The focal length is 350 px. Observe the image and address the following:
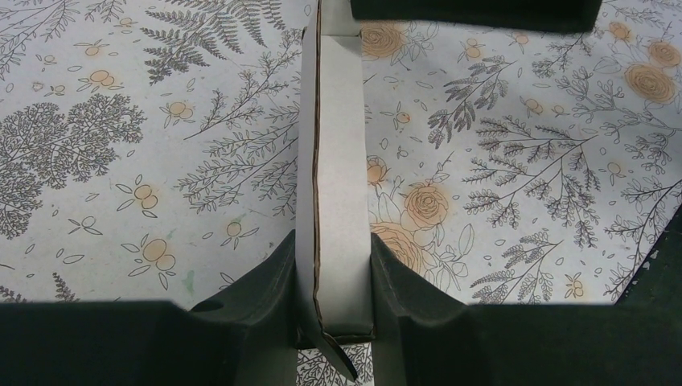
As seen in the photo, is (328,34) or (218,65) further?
(218,65)

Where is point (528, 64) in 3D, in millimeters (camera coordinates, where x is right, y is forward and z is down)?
(146, 268, -103)

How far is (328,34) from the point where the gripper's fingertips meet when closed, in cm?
9.0

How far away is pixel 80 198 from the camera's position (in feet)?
0.64

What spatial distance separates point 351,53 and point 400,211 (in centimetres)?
9.8

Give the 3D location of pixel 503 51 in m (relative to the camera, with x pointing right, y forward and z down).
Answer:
(0.128, 0.272, -0.115)

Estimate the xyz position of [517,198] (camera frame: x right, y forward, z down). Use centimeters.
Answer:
(11.2, 21.9, 0.1)

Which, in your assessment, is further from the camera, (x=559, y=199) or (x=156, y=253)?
(x=559, y=199)

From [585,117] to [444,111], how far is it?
107 mm

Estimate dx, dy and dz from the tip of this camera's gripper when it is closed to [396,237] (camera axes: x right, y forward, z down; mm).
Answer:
(34, 53, 5)

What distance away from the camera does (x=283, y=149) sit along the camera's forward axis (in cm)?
22.0

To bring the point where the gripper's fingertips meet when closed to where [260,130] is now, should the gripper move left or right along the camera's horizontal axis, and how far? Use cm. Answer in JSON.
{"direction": "left", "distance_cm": 5.1}

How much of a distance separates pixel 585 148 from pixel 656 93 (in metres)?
0.09

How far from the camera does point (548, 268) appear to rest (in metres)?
0.20

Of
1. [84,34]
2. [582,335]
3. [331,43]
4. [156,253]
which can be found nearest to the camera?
[582,335]

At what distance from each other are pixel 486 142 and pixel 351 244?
0.525 feet

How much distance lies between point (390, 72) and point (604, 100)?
0.542 feet

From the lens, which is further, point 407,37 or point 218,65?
point 407,37

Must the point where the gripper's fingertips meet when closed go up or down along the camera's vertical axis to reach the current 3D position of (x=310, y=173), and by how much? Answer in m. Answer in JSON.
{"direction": "up", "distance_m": 0.027}

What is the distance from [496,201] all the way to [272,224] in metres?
0.14

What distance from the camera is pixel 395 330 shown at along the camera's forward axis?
0.06m

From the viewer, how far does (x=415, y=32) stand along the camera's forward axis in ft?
0.89

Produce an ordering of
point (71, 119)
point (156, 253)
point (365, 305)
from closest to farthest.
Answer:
point (365, 305) < point (156, 253) < point (71, 119)

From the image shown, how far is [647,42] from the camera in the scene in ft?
0.95

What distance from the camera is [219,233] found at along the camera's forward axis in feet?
0.64

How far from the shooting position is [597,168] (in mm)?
234

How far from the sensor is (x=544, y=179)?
22.7 centimetres
